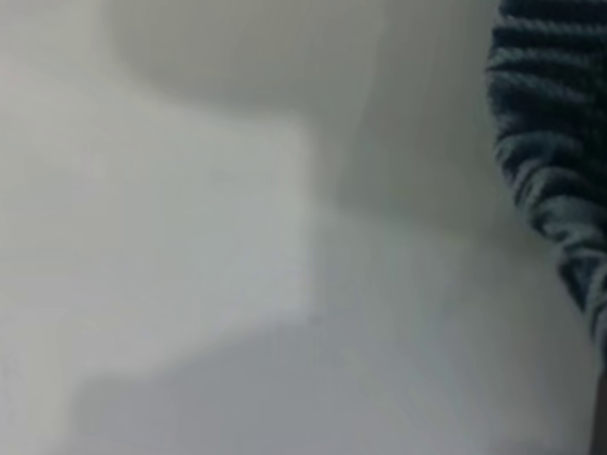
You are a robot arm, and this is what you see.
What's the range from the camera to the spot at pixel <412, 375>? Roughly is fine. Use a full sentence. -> As far as I can tell, the spot at pixel <412, 375> is 17cm from the camera.
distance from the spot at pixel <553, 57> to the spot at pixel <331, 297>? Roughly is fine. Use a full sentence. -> From the spot at pixel <553, 57> to the spot at pixel <331, 297> it is 6cm.
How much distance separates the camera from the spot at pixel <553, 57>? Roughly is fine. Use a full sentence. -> The picture puts the spot at pixel <553, 57> at a depth of 15cm.
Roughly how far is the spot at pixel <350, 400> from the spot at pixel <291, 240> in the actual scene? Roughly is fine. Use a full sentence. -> From the spot at pixel <350, 400> to the spot at pixel <291, 240> it is 3cm.
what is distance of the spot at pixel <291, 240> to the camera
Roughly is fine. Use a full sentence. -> Measured from the camera, the spot at pixel <291, 240> is 17cm away.
